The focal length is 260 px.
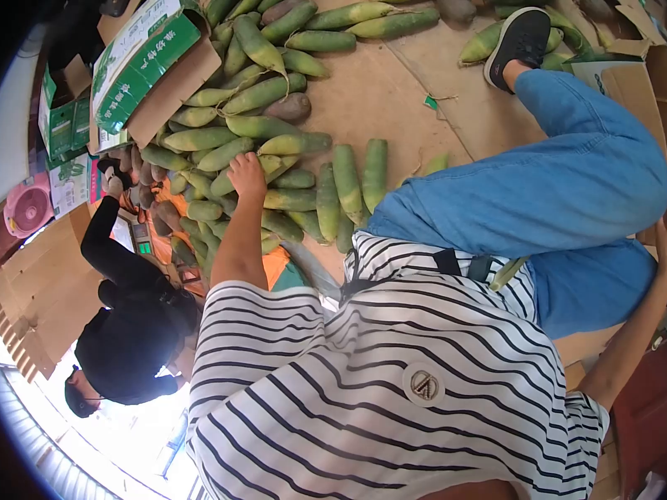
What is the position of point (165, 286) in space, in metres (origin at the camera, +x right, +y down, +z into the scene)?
(-0.637, 0.138, 0.810)

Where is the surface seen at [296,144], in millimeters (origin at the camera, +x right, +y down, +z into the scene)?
(-92, -248, 570)

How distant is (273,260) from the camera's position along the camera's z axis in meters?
0.886

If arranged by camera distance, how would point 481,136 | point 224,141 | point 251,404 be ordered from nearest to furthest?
point 251,404 → point 481,136 → point 224,141

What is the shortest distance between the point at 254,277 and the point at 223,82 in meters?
0.520

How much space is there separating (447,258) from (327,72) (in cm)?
53.4

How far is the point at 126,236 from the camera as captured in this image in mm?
1031

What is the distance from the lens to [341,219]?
0.665 meters

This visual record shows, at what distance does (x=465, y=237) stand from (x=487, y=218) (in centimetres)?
3.7

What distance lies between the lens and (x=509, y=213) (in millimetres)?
221

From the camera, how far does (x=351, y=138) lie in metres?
0.608

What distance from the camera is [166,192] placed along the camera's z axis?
0.891 meters

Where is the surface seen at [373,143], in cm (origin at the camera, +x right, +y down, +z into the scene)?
(8.9, -24.6, 55.1)

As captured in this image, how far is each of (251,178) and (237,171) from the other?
47 mm

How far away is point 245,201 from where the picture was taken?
1.524ft

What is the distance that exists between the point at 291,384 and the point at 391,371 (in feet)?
0.209

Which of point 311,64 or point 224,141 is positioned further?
point 224,141

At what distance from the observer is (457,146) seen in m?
0.538

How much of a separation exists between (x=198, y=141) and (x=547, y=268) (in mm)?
819

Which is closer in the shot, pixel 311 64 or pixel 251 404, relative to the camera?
pixel 251 404

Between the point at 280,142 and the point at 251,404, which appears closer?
the point at 251,404

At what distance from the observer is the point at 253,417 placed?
0.128 m

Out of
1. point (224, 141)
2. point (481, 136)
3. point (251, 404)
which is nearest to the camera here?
point (251, 404)
